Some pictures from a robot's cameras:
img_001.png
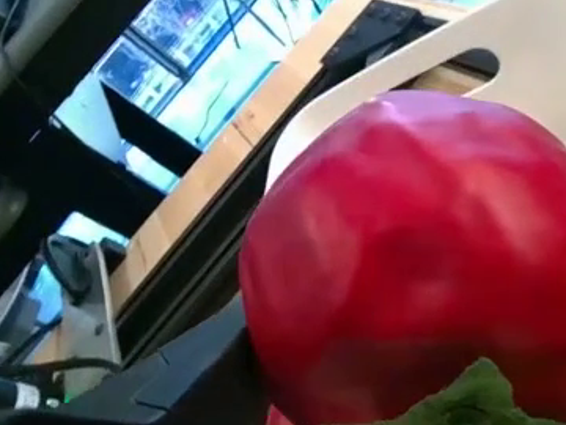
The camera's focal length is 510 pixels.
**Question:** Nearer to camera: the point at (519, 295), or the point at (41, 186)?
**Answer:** the point at (519, 295)

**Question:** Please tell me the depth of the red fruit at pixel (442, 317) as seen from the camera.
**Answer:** ~2.6 inches

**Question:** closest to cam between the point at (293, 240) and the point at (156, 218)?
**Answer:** the point at (293, 240)

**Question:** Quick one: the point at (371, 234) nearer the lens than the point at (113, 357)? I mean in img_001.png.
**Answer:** yes

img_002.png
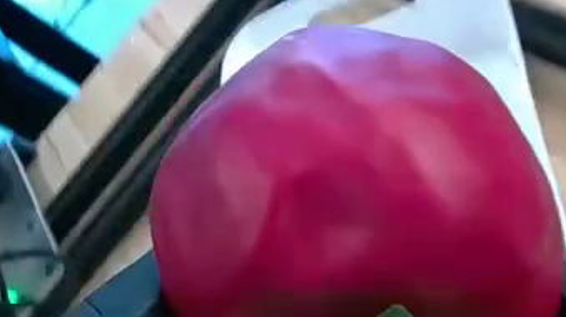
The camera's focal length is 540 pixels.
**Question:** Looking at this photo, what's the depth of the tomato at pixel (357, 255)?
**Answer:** ~2.6 inches

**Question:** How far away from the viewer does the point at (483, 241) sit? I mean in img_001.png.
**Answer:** ~2.5 inches

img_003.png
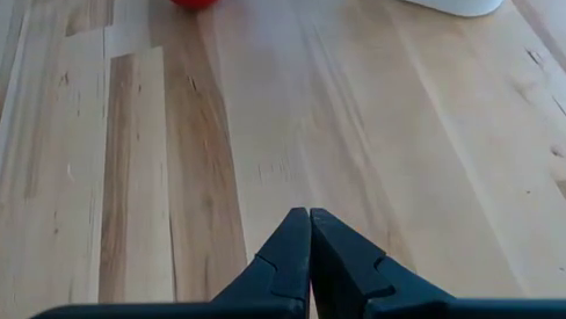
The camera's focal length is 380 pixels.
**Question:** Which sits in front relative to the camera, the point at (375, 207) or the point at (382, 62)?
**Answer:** the point at (375, 207)

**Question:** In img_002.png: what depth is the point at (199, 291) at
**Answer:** ~2.9 inches

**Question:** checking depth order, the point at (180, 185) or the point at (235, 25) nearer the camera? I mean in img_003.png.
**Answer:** the point at (180, 185)

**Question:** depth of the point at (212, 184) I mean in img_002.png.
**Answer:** ~2.9 inches

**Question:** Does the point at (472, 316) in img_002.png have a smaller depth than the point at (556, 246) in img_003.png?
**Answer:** yes

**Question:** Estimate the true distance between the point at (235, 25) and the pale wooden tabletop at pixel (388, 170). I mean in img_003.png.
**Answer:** ~6.7 inches

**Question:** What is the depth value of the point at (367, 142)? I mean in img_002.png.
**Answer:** ~2.6 inches

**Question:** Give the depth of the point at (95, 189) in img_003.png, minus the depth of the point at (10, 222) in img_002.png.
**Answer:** -7.5 inches

